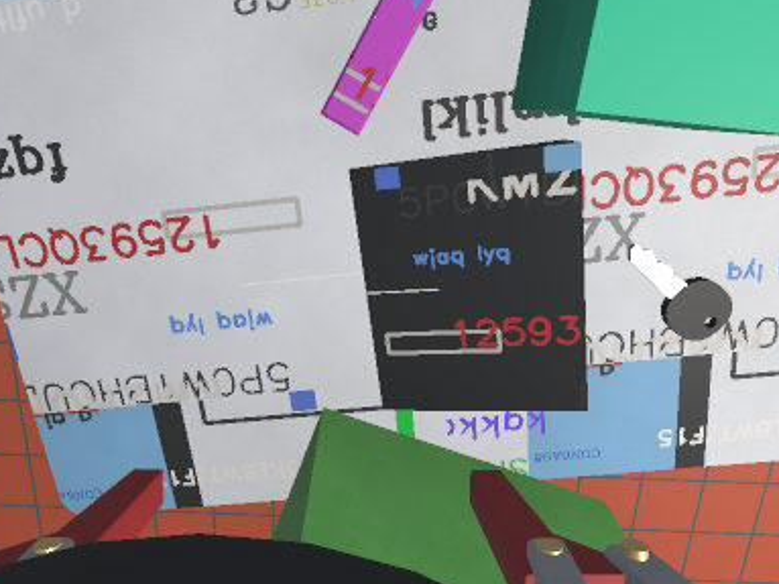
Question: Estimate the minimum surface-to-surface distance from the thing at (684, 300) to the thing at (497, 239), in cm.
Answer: about 1.9 centimeters

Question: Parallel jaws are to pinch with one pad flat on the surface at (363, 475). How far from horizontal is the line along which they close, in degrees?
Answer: about 0 deg

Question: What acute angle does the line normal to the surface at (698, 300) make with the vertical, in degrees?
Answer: about 0 deg

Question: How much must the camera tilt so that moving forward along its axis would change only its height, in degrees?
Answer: about 19 deg

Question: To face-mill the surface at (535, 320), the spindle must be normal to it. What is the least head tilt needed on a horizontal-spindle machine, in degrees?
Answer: about 78 deg

